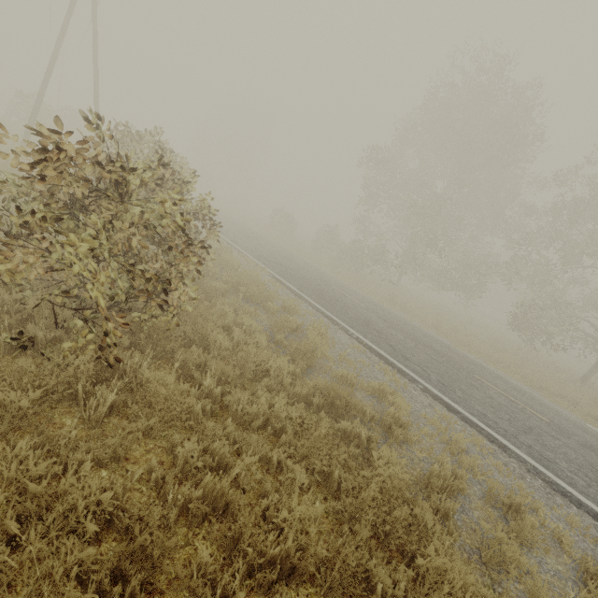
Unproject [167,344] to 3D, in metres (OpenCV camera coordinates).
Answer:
(-2.09, 0.72, 4.75)

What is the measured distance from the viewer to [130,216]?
3.64m

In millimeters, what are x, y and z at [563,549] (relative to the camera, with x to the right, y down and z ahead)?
(3838, 3635, 4332)

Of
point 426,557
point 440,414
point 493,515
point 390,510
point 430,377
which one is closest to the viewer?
point 426,557

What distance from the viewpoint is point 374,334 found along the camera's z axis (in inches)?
399

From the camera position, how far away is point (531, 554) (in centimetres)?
399

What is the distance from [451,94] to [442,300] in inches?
994

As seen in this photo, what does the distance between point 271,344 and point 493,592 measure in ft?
16.6

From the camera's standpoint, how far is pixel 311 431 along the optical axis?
3977 millimetres

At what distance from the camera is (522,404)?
370 inches

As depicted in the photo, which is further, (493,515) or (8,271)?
(493,515)

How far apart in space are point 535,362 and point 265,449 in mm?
22330

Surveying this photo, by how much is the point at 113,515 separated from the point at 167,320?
265 centimetres

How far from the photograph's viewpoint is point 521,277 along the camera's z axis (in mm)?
20703

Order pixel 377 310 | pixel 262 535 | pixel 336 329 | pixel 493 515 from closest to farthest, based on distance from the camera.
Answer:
1. pixel 262 535
2. pixel 493 515
3. pixel 336 329
4. pixel 377 310

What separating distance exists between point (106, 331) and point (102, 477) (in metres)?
1.55

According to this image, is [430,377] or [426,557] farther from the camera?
[430,377]

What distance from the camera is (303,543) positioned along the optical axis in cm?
275

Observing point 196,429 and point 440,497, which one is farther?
point 440,497

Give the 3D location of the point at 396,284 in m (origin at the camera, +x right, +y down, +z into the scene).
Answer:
(9.12, -1.35, 27.94)

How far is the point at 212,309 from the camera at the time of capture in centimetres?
670
